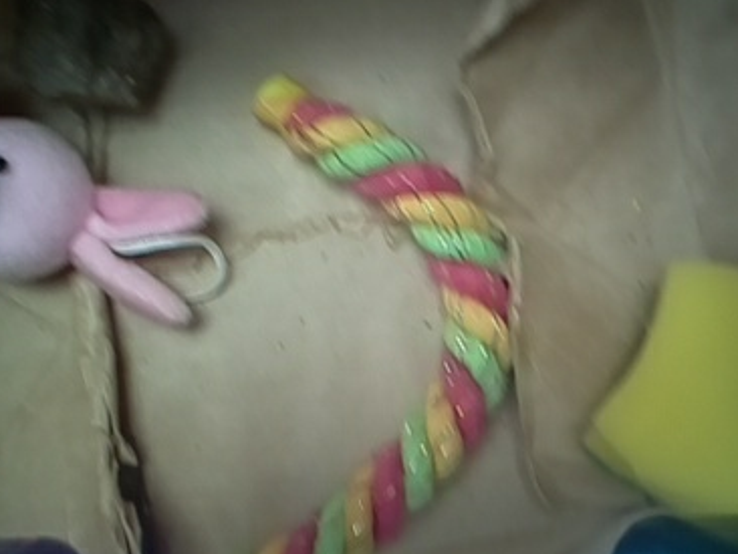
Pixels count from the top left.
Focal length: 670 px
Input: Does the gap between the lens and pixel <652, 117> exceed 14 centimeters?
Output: yes
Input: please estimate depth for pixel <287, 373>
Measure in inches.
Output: Approximately 7.1 inches.
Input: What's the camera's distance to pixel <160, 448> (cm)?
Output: Pixel <160, 448> sits about 17.6 centimeters away.
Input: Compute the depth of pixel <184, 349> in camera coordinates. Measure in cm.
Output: Roughly 17.9 centimeters.
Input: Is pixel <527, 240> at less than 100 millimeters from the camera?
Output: no
